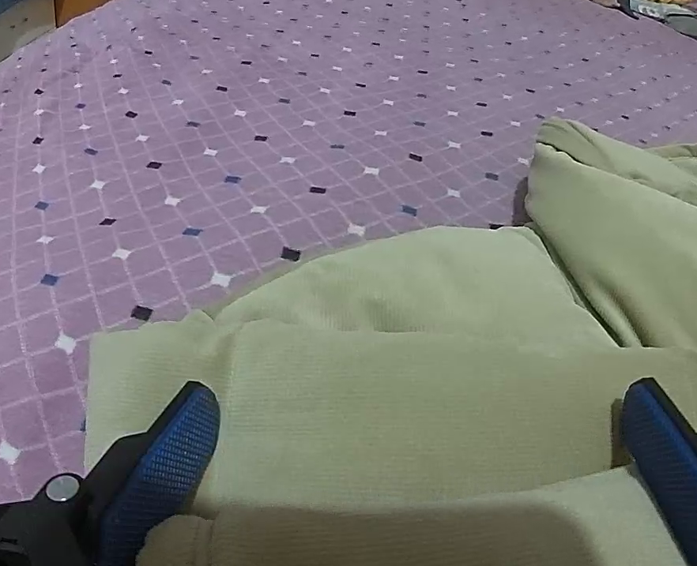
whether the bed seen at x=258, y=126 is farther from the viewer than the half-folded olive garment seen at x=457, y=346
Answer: Yep.
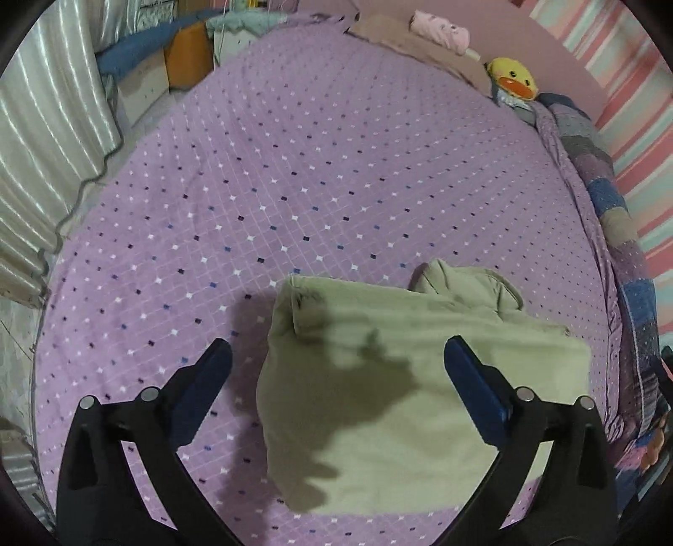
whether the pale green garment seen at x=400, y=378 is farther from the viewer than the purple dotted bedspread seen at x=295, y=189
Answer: Nope.
